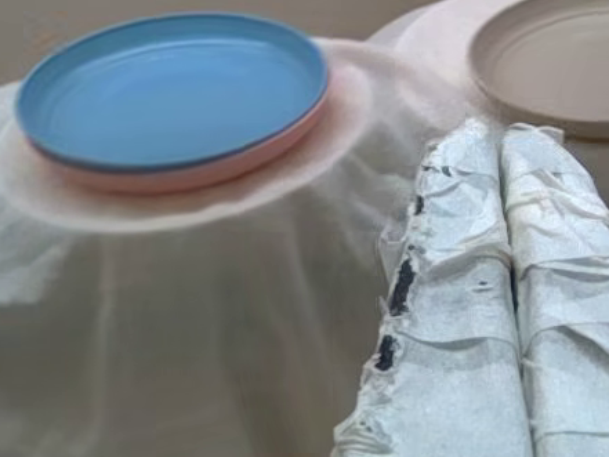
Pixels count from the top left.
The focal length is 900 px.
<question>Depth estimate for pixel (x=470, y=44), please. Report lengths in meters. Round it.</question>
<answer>0.62</answer>
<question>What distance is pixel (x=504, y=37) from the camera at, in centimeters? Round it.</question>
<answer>63</answer>
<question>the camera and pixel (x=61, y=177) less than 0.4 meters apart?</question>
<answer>no</answer>
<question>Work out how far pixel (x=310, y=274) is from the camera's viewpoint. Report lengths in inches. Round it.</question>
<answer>21</answer>
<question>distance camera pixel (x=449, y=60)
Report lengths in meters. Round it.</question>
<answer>0.62</answer>
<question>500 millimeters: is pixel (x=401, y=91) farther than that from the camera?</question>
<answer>yes</answer>
